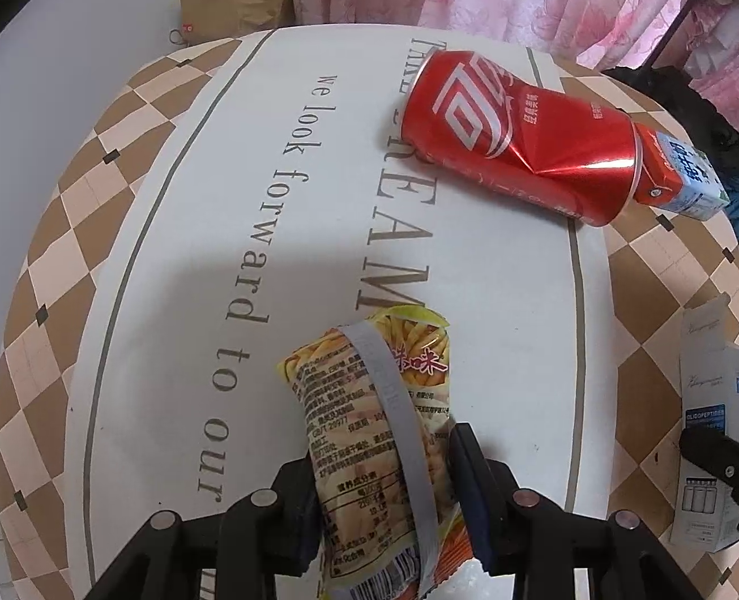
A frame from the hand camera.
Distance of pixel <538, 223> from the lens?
14.5 cm
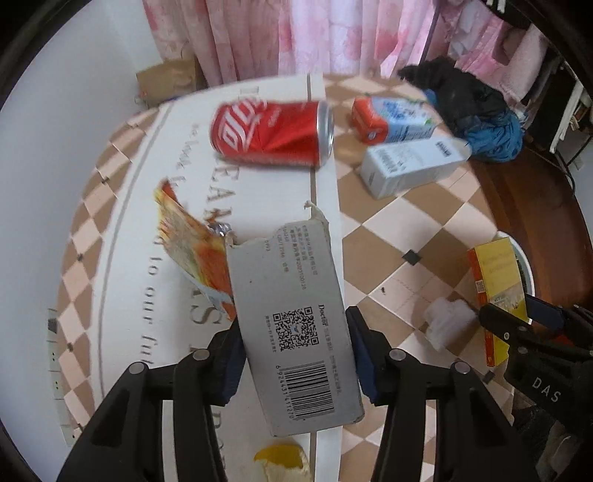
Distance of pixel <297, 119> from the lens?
16.0 cm
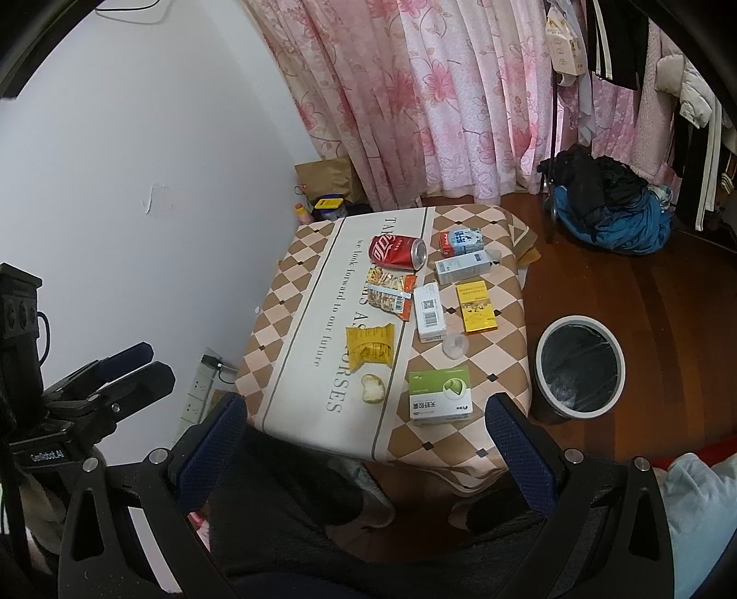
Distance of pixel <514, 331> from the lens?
42.8 cm
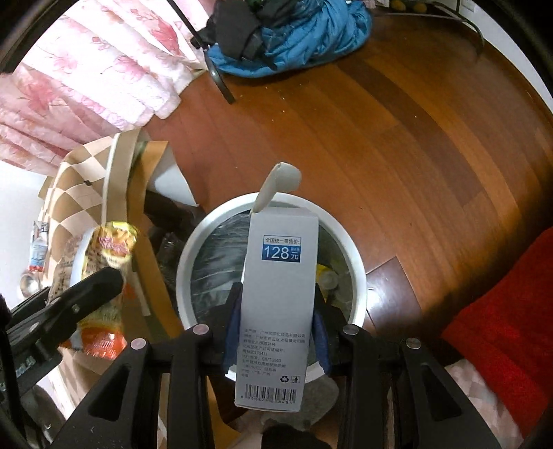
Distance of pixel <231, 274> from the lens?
36.4 cm
